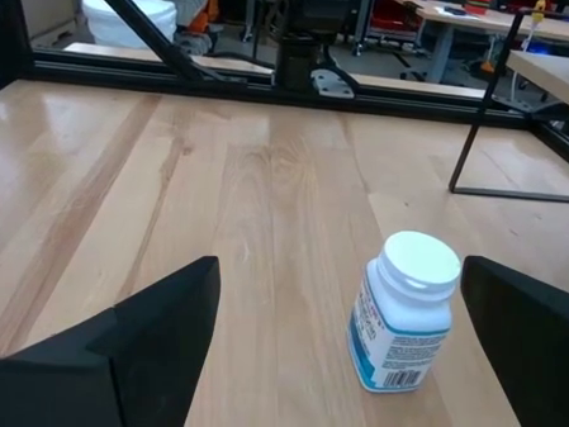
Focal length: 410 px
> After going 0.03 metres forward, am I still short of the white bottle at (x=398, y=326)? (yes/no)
Yes.
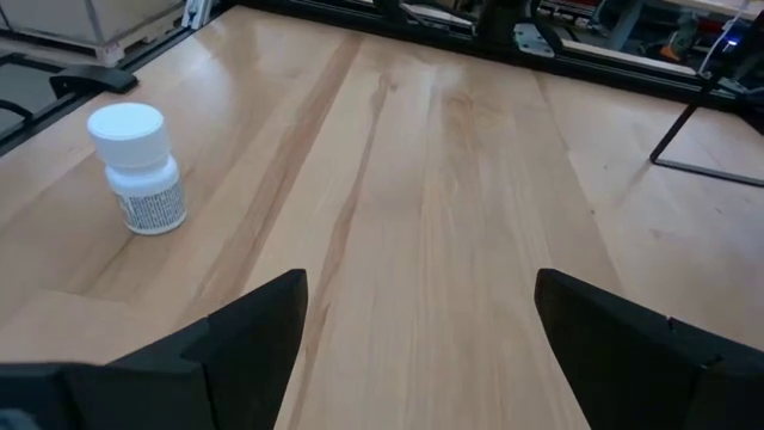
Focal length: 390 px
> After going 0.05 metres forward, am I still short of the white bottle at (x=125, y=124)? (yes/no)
Yes.
